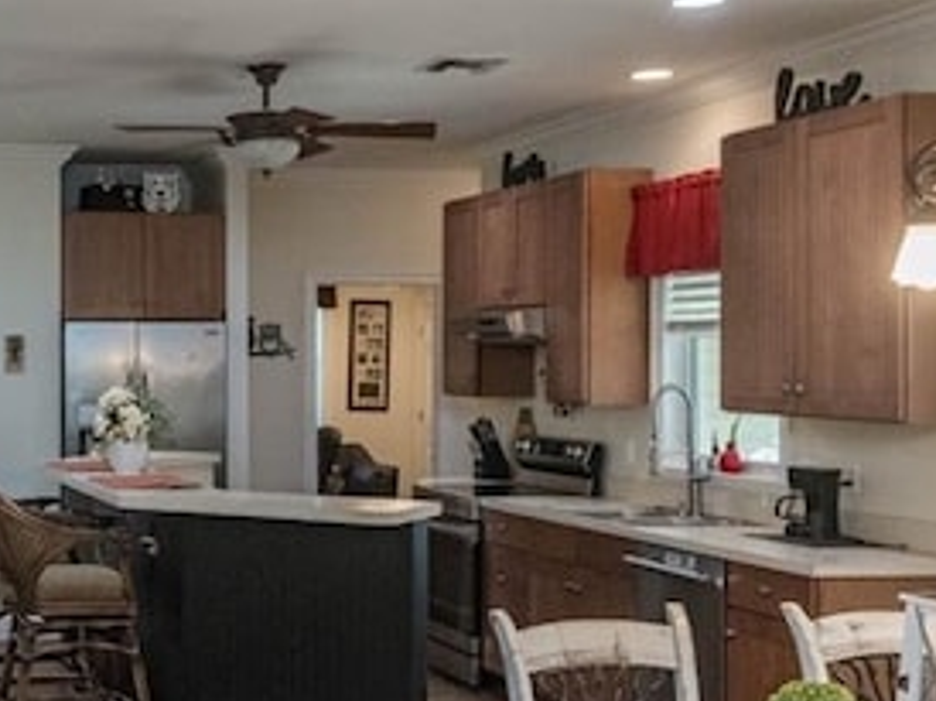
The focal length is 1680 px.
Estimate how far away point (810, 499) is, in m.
6.01
